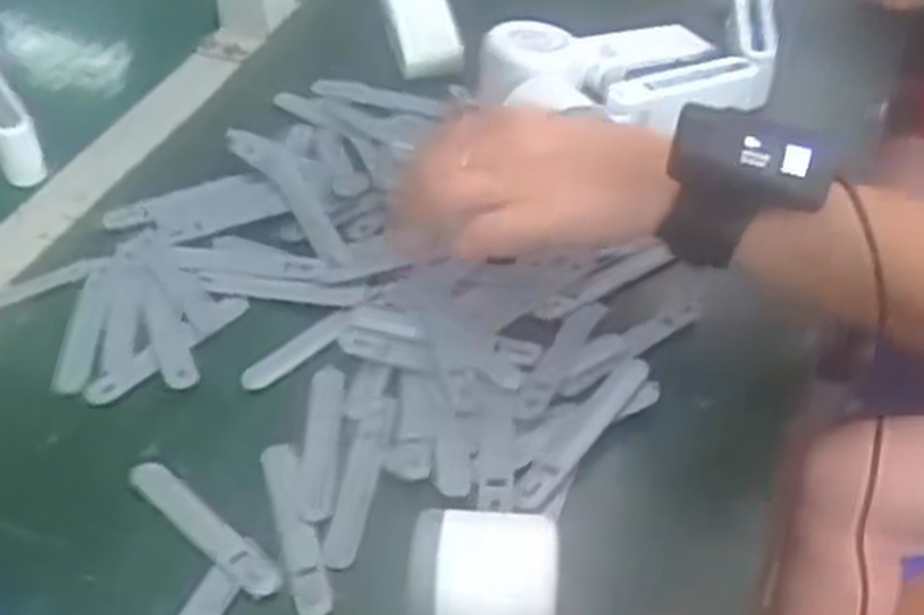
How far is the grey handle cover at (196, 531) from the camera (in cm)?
47.5
